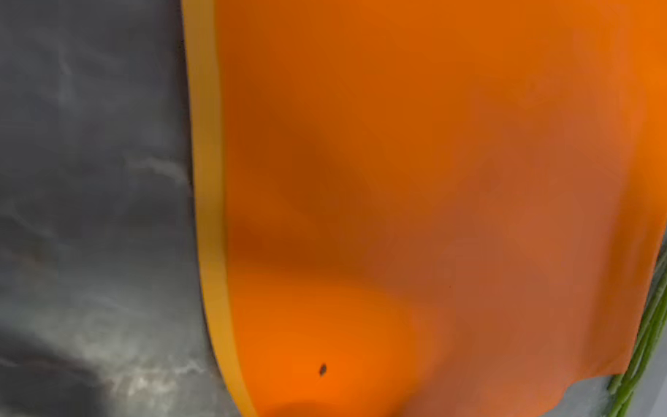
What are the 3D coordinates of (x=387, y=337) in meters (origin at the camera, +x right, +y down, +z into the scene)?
(0.018, 0.039, 0.158)

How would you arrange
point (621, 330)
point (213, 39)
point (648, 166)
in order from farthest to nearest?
point (621, 330)
point (648, 166)
point (213, 39)

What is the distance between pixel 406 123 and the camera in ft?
0.451

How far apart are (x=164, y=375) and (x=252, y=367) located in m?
0.023

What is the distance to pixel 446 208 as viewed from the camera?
0.161m

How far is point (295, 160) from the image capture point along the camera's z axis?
11.6 centimetres

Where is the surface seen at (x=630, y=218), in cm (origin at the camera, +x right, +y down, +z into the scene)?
(15.8, 0.6, 26.7)

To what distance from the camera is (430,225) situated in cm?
15.7

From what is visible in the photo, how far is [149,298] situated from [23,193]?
31 millimetres

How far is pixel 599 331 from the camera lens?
294mm

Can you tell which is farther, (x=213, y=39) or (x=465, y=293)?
(x=465, y=293)

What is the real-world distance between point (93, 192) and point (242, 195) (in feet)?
0.103

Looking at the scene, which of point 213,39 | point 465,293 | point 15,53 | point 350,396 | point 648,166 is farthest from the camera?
point 648,166

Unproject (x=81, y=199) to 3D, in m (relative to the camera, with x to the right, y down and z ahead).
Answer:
(-0.045, -0.001, 0.087)

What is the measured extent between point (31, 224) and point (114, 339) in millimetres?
27

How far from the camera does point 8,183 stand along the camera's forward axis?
0.257 feet

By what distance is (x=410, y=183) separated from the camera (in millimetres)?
145

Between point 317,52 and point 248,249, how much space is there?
4.4 centimetres

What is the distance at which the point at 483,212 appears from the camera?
17.5 cm

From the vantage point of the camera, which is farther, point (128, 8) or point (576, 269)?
point (576, 269)

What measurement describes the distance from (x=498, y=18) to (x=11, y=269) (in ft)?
0.455

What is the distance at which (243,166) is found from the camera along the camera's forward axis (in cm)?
10.7

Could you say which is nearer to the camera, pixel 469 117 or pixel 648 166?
pixel 469 117
